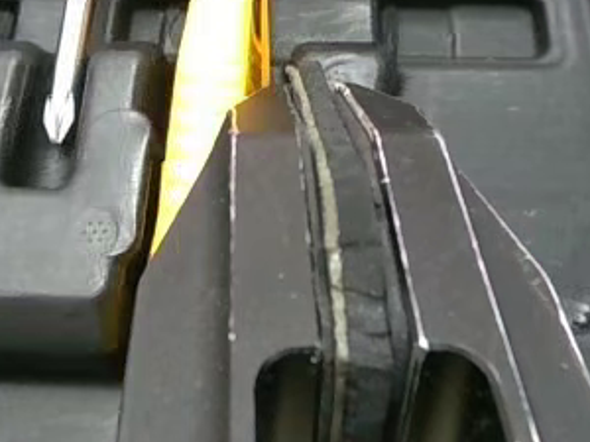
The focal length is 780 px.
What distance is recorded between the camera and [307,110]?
0.084 metres

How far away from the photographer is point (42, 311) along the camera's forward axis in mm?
102

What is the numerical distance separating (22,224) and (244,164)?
0.048 metres

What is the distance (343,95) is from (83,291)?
42 mm

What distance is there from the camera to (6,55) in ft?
0.378

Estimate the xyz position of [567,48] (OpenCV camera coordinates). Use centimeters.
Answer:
(4.5, -2.9, 12.6)

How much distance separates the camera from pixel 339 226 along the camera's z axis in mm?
65

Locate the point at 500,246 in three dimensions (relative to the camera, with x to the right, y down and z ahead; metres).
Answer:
(0.017, 0.002, 0.067)

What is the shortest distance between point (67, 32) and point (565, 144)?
8.0 centimetres

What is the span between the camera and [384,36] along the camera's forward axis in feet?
0.435

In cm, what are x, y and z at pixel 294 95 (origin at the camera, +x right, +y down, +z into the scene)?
(0.0, -1.5, 9.3)

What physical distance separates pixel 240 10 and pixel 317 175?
0.156 ft

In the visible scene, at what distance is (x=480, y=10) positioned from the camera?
0.133m

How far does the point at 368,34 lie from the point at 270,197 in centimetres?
7.0

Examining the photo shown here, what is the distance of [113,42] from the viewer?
128 mm

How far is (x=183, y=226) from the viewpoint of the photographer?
0.222ft

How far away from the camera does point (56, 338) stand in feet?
0.339

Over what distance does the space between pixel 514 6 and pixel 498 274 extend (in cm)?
8.3
